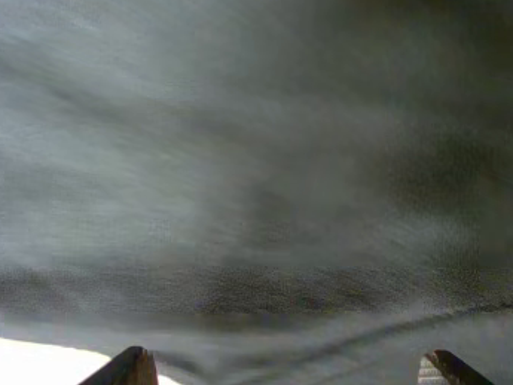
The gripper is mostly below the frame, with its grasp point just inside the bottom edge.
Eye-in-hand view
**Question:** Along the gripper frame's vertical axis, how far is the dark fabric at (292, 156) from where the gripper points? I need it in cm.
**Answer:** Up 3 centimeters.

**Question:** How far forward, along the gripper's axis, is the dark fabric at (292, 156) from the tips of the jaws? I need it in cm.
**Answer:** 3 centimeters.

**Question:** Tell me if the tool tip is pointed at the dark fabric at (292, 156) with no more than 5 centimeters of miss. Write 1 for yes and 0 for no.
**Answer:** 1

